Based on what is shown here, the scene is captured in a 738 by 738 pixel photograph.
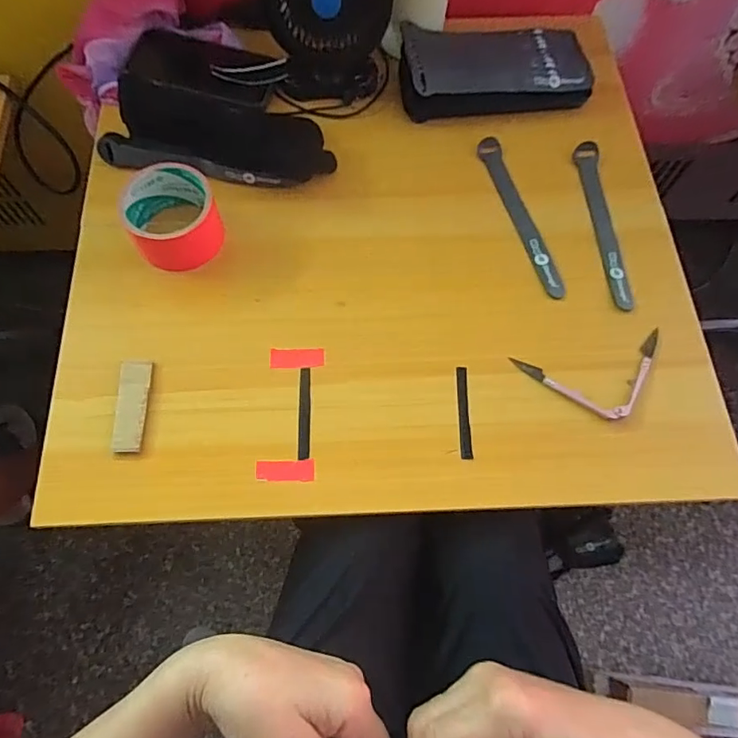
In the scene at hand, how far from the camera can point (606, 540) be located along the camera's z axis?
0.86 metres

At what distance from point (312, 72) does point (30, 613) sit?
0.98 m

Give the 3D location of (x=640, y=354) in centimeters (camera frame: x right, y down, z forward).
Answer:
(24.7, -1.1, 46.6)

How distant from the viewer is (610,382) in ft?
1.50

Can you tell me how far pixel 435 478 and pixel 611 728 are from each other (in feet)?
0.68

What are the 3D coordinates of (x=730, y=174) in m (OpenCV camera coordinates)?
(0.754, -0.400, 1.108)

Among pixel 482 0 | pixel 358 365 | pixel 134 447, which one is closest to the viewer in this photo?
pixel 134 447

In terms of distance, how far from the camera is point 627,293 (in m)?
0.49

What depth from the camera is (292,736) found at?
0.24m

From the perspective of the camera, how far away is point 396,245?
1.737ft

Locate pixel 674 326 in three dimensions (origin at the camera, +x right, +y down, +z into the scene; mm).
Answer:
(282, -37, 475)

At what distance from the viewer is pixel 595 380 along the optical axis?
45.8 cm

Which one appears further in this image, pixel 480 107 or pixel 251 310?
pixel 480 107

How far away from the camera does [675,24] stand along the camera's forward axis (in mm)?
680

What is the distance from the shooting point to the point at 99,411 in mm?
419

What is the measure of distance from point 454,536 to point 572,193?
0.37 metres

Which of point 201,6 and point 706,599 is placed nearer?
point 201,6

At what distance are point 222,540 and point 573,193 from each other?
31.29 inches

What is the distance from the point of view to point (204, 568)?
0.89 meters

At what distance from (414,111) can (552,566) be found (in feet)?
2.40

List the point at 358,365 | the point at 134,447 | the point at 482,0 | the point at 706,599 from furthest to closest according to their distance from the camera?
the point at 706,599, the point at 482,0, the point at 358,365, the point at 134,447

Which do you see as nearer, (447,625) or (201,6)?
(447,625)

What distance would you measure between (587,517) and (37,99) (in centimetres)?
107.1
